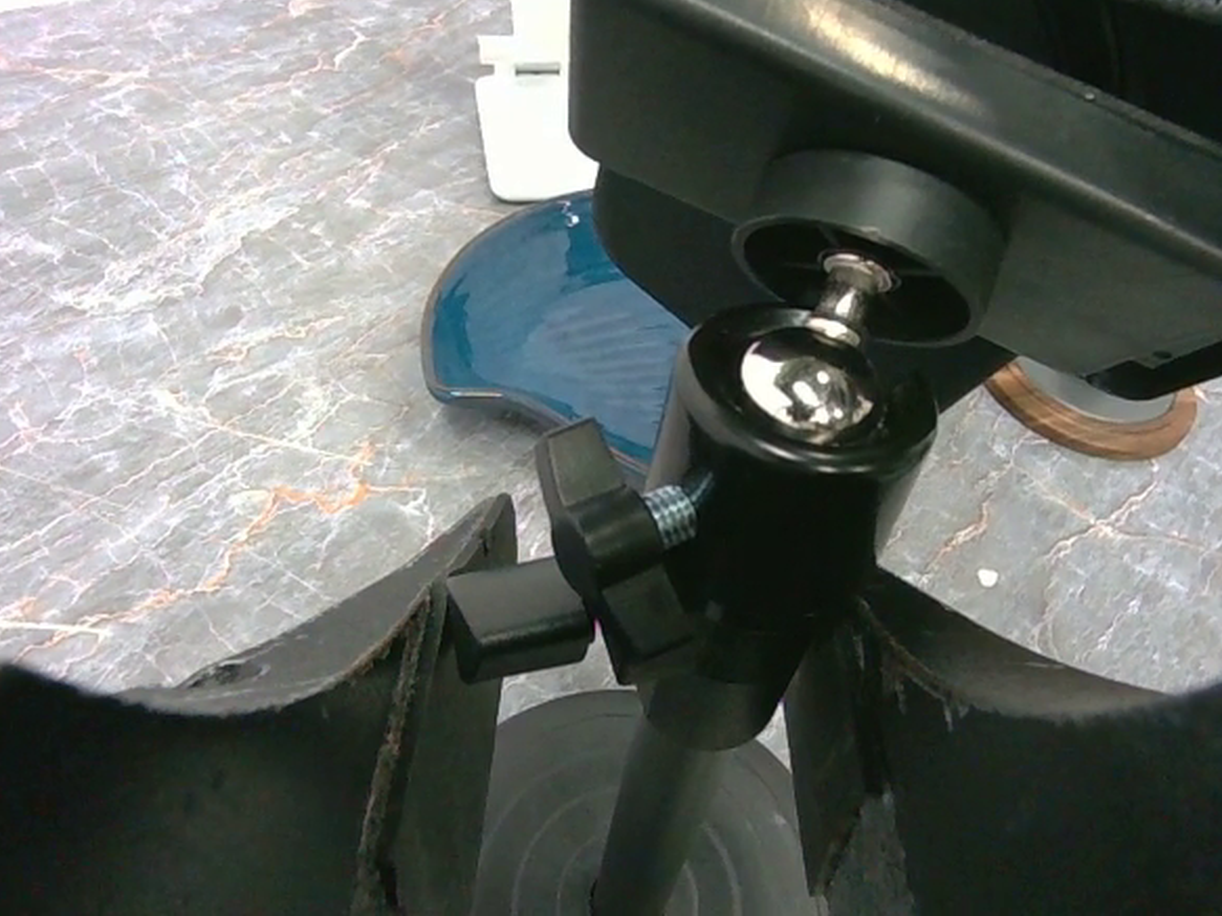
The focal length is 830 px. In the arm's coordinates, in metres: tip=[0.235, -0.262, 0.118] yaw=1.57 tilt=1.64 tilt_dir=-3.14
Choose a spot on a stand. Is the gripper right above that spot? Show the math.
Stand: at (780, 518)
Spot straight below the gripper: (608, 750)
Error right in the image: about 0.007 m
Error up in the image: about -0.043 m (as if seen from straight overhead; perspective puts the point's pixel above the landing spot)
Image right, in the arm's axes = (cos(yaw), sin(yaw)) = (cos(1.57), sin(1.57)) = (0.001, 1.000)
Image up, in the arm's axes = (-sin(yaw), cos(yaw)) = (-1.000, 0.001)
Move = error right * image right + error up * image up = 0.007 * (0.001, 1.000) + (-0.043) * (-1.000, 0.001) = (0.043, 0.007) m
Target = tip + move = (0.235, -0.262) + (0.043, 0.007) = (0.278, -0.255) m
Length of the move = sqrt(0.043^2 + 0.007^2) = 0.044 m
Lined up (within 0.02 m)? 0.044 >= 0.02, so no
